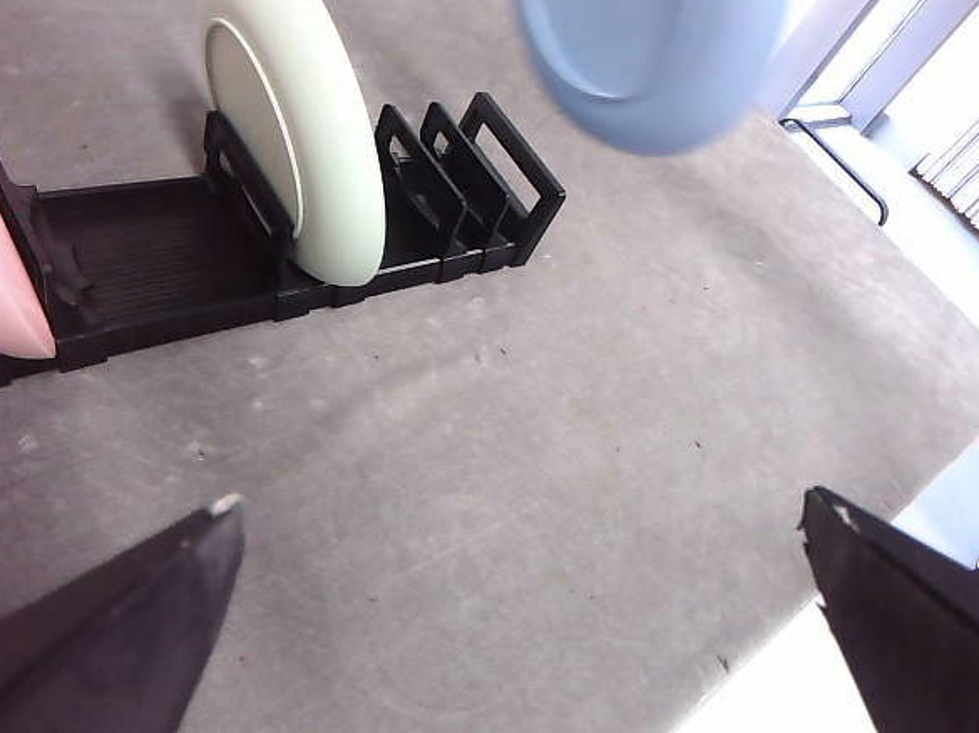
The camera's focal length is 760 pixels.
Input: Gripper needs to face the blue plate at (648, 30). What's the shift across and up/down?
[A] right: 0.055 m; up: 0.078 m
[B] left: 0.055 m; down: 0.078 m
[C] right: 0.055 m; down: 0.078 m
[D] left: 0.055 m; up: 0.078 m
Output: A
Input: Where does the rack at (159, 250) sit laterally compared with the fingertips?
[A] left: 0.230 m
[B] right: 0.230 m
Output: A
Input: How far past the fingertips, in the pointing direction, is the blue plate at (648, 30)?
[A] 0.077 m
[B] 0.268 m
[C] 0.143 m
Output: B
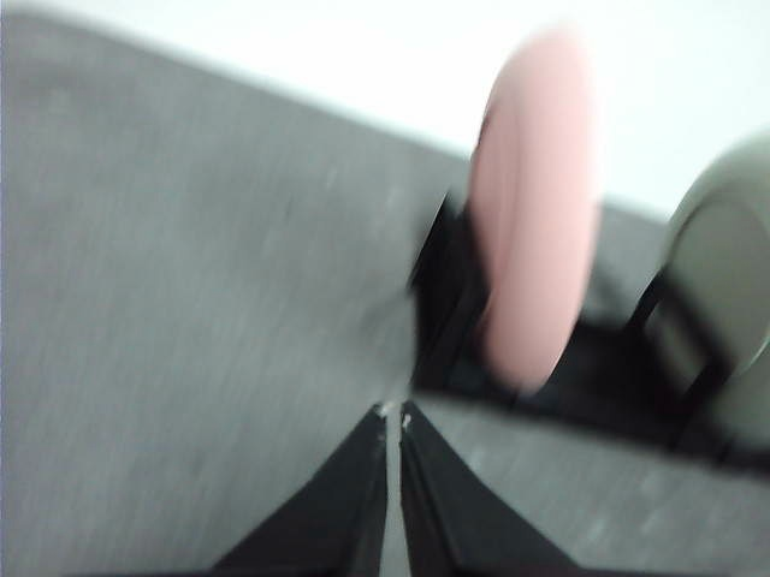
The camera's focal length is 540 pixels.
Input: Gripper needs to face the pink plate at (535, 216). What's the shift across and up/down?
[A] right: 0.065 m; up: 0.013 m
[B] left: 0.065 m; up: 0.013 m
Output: A
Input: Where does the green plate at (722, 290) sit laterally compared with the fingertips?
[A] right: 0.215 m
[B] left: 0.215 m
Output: A
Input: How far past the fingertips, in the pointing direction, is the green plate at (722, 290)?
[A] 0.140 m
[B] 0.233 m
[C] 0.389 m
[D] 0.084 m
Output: B
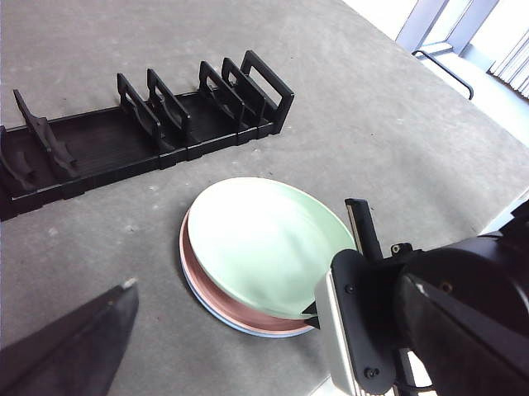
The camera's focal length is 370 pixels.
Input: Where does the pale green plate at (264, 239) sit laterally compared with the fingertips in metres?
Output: Left: 0.008 m.
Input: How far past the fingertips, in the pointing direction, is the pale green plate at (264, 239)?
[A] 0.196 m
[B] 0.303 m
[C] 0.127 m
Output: B
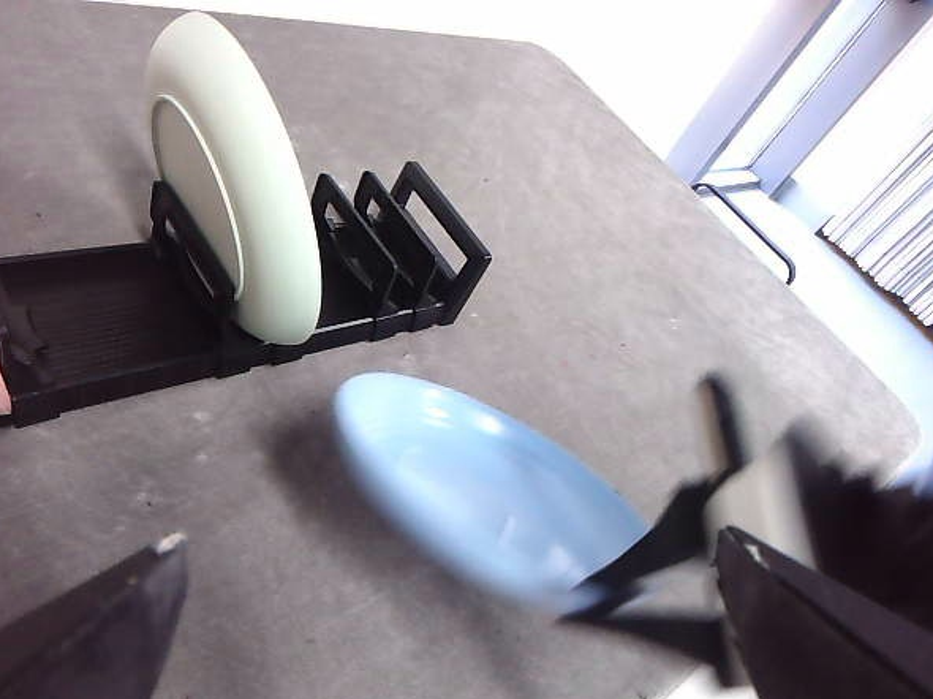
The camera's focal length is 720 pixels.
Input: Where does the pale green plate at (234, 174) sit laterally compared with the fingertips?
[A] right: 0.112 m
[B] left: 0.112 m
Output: B
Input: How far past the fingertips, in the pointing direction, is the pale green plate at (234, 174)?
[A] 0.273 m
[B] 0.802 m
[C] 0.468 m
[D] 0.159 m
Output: A
